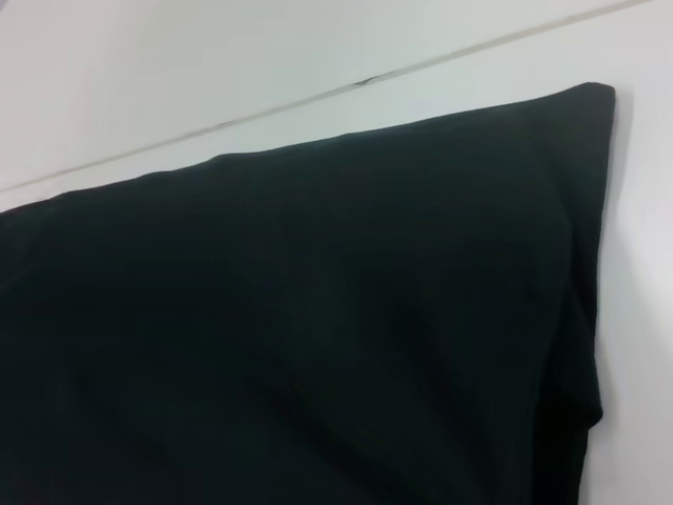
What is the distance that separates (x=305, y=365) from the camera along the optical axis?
282mm

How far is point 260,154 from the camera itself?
392 millimetres

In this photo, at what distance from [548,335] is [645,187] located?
73 mm

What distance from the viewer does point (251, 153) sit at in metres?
0.399

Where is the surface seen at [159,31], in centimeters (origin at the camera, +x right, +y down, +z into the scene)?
(-17.2, -20.9, 60.2)

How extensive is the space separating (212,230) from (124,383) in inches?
3.76

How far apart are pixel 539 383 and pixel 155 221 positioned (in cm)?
26.1

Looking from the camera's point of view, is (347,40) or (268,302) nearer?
(268,302)

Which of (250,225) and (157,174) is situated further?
(157,174)

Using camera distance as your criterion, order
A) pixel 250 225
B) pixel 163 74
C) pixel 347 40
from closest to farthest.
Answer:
1. pixel 250 225
2. pixel 347 40
3. pixel 163 74

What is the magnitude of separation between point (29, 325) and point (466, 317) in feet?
0.946

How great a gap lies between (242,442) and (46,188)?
35.1cm

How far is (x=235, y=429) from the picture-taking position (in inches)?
11.08

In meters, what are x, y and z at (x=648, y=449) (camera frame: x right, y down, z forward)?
(0.098, 0.063, 0.207)

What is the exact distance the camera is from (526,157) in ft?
0.941

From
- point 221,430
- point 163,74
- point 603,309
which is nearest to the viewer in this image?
point 603,309

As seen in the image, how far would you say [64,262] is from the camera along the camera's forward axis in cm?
42.4

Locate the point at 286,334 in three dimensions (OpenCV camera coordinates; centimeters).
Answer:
(-2.6, 3.8, 29.9)

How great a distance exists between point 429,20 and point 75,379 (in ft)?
0.959

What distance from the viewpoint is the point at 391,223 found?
30.4 centimetres

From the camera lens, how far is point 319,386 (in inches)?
10.71

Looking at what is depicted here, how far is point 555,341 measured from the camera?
0.784ft

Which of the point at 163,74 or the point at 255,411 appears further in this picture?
the point at 163,74
